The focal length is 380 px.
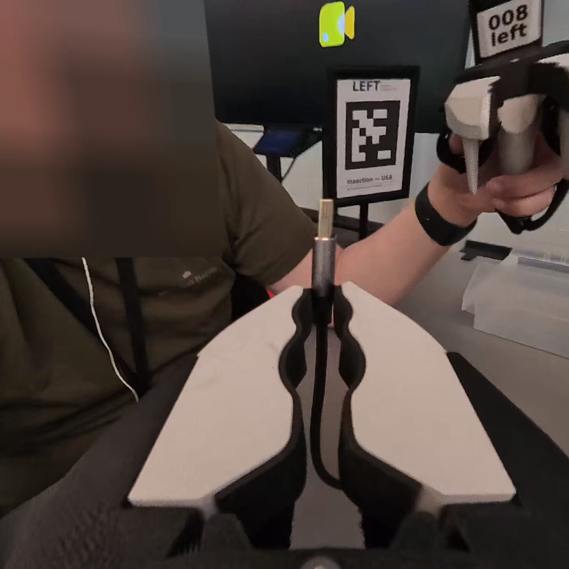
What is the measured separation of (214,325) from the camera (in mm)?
524

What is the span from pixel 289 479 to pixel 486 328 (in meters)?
0.497

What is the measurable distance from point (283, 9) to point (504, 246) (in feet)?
6.956

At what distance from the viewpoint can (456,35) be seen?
1.284 metres

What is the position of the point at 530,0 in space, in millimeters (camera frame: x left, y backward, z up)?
(-162, -249, 183)

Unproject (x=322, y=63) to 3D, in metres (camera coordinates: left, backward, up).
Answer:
(-0.172, -1.651, 0.895)

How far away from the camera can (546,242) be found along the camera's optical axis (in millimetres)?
565

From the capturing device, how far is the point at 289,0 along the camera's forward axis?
5.464 feet

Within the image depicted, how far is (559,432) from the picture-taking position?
1.071 feet

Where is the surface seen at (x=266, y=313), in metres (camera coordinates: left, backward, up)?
(0.004, -0.112, -0.009)

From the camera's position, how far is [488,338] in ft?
1.569

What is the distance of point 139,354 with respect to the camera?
0.438 meters

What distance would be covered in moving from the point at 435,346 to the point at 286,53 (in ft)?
6.363

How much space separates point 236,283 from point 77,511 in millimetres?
600

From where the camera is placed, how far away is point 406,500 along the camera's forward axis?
61 mm

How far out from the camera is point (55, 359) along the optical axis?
38.4 centimetres
